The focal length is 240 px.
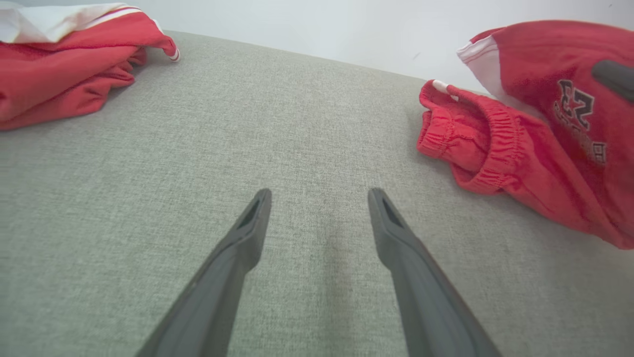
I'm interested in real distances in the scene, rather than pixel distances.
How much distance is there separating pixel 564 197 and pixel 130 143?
1.053 ft

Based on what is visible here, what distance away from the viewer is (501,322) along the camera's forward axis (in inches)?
5.61

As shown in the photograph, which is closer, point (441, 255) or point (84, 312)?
point (84, 312)

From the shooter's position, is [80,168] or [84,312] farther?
[80,168]

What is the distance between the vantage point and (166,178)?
0.159m

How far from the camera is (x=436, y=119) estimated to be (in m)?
0.194

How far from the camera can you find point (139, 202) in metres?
0.145

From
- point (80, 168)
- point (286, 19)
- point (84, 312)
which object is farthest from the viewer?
point (286, 19)

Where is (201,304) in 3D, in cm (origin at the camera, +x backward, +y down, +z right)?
(-6.1, 2.9, -3.0)

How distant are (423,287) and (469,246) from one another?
12.8cm

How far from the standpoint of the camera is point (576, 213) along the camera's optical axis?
171mm

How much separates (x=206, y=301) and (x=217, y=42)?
38.8 centimetres

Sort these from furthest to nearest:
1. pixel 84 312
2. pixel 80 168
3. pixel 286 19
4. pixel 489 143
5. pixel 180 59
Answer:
pixel 286 19 > pixel 180 59 > pixel 489 143 > pixel 80 168 > pixel 84 312

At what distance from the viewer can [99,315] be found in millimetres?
109

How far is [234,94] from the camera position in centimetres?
23.6

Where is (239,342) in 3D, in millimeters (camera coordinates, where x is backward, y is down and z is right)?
(-114, 73, -37)

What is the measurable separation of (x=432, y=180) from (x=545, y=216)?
0.105m

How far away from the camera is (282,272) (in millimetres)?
136

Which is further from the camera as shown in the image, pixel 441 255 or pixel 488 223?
pixel 488 223

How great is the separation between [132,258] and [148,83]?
0.609ft

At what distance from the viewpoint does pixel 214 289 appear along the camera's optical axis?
65 millimetres

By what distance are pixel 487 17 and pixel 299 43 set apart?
1.385 ft

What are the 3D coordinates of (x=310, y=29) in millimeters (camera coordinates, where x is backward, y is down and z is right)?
(-532, -359, -16)
